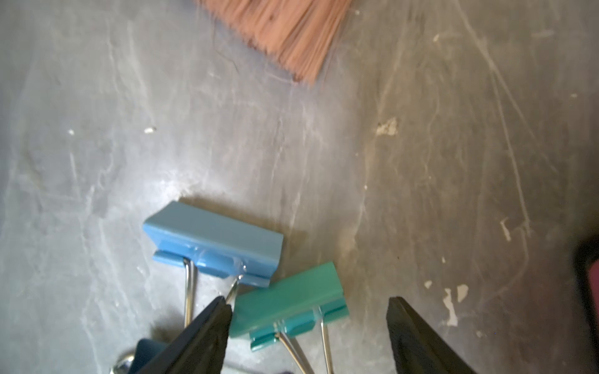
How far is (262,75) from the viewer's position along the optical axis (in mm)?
89

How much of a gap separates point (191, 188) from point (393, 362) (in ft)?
0.460

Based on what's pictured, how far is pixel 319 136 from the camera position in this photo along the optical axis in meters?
0.096

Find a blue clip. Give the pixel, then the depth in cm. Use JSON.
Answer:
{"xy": [214, 240], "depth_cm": 8.4}

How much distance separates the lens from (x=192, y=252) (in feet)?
0.288

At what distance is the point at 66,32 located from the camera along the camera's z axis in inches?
3.17

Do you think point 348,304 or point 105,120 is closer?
point 105,120

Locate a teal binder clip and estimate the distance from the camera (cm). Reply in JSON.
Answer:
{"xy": [288, 300], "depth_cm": 9.6}

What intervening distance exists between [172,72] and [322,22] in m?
0.063

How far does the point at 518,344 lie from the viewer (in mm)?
127

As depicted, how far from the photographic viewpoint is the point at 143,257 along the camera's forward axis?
0.097 metres

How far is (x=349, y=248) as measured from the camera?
0.349 ft

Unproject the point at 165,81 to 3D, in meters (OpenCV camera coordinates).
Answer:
(-0.058, -0.041, 0.086)

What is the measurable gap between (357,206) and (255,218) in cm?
5.0

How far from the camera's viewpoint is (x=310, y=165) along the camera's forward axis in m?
0.098

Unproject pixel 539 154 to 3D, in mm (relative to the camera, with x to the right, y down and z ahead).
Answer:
(120, -16, 108)

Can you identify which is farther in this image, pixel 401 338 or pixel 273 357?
pixel 273 357

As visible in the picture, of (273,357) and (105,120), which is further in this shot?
(273,357)

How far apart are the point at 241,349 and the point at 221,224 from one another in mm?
69
